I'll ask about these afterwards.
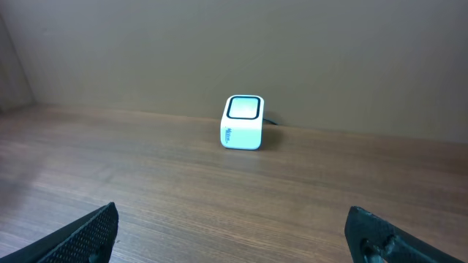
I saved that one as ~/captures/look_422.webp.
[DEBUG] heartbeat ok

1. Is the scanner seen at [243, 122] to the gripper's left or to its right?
Right.
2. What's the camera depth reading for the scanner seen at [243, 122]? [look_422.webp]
51.2 cm.
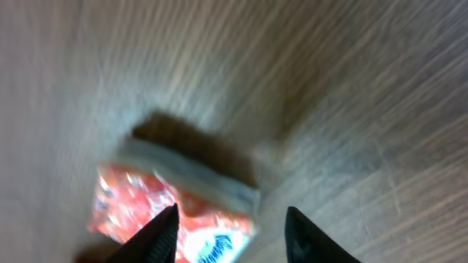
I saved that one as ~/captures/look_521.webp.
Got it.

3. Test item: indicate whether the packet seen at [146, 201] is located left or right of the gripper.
Left.
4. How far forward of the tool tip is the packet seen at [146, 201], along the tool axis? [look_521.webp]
2.0 cm.
